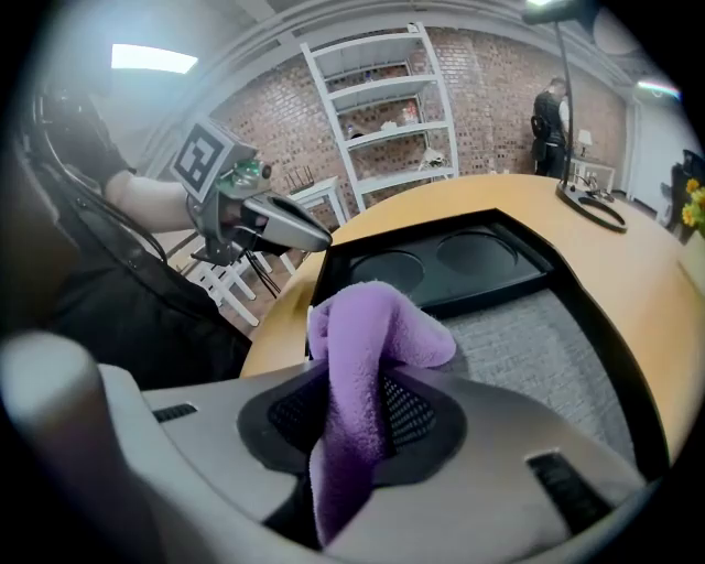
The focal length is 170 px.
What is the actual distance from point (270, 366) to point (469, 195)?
470 mm

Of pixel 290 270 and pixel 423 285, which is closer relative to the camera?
pixel 423 285

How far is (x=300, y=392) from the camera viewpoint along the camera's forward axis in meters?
0.069

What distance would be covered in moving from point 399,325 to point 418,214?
264mm

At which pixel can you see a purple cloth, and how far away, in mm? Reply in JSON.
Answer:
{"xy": [369, 332], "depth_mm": 92}

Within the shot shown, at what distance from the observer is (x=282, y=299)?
23.9cm

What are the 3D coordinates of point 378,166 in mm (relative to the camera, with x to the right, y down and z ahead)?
(306, -1346, 1795)

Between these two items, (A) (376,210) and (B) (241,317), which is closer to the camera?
(A) (376,210)

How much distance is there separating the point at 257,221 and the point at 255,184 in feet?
0.169

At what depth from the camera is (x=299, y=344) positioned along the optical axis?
16.3 centimetres

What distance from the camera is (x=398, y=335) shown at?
0.106 metres

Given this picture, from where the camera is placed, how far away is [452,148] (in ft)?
3.687

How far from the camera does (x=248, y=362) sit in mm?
164

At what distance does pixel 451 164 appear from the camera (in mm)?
1250

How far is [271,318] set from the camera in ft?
0.691

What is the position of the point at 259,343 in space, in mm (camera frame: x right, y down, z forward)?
(-116, 81, 182)

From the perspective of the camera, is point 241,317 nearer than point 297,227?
No

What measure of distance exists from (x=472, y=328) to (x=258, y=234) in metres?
0.215
